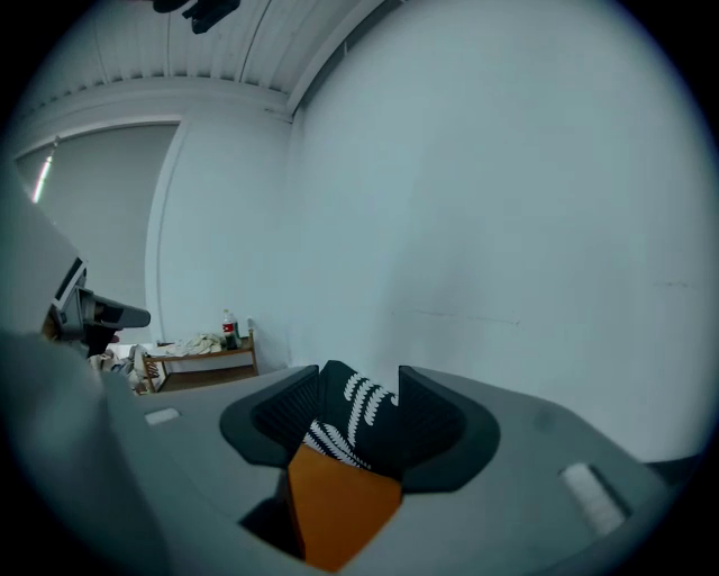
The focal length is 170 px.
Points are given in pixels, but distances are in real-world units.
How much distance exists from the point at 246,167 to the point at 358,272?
133.5 centimetres

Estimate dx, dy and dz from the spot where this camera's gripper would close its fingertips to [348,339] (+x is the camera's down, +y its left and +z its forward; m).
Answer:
(0.174, 0.033, 0.592)

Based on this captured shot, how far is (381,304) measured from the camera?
560mm

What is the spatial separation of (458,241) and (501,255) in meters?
0.10

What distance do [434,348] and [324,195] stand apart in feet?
2.82

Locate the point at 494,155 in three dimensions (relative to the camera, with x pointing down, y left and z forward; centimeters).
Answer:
(-28.3, -29.9, 25.8)

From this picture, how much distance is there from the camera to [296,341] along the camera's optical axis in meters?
1.14

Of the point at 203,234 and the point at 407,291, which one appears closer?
the point at 407,291

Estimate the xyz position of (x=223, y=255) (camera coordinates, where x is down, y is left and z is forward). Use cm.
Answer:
(-20.6, 95.2, 100.8)

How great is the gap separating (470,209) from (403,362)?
0.46 meters

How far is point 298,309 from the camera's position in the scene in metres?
1.08

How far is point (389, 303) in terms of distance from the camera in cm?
53.4

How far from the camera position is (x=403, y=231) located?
18.90 inches

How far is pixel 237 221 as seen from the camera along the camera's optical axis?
105.6 centimetres

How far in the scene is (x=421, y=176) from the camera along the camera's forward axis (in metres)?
0.41

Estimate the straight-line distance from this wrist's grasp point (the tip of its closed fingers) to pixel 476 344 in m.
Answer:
0.36

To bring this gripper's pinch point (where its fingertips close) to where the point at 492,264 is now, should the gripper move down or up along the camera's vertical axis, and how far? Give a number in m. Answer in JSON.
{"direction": "up", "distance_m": 0.095}

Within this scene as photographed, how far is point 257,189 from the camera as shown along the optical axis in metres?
1.13

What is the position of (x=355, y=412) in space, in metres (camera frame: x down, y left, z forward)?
(0.466, 0.010, 0.540)

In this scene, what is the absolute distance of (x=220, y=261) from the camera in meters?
1.00

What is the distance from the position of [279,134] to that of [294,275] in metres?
1.36

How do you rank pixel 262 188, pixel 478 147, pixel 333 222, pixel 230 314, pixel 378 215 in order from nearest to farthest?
pixel 478 147 < pixel 378 215 < pixel 333 222 < pixel 230 314 < pixel 262 188

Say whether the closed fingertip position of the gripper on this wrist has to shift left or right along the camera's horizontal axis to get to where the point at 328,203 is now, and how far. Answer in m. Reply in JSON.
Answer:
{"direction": "left", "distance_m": 0.142}

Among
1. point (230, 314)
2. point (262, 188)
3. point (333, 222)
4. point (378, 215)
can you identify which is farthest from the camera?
point (262, 188)

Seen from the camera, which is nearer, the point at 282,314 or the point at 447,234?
the point at 447,234

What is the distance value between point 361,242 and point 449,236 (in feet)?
1.09

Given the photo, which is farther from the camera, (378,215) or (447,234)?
(378,215)
